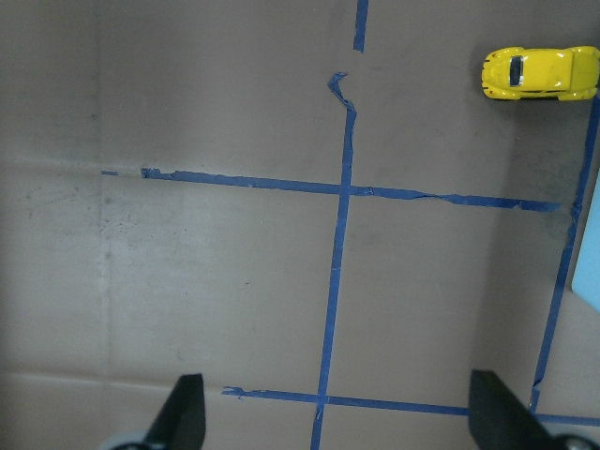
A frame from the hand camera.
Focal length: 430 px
1. Looking at this photo, what's the depth of the spot at pixel (225, 312)? I need it in mm. Roughly is fine.
478 millimeters
2. Looking at this photo, what's the depth of the spot at pixel (76, 201)? I need it in mm. Roughly is fine.
455 millimeters
3. Looking at this photo, what's the depth of the spot at pixel (39, 190)? I need it in mm. Roughly is fine.
454 millimeters
4. Looking at this photo, what's the depth of the spot at pixel (428, 225)? I need it in mm. Roughly is fine.
452 millimeters
5. Looking at this photo, what's the depth of the spot at pixel (551, 285)? I need it in mm. Roughly is fine.
462 millimeters
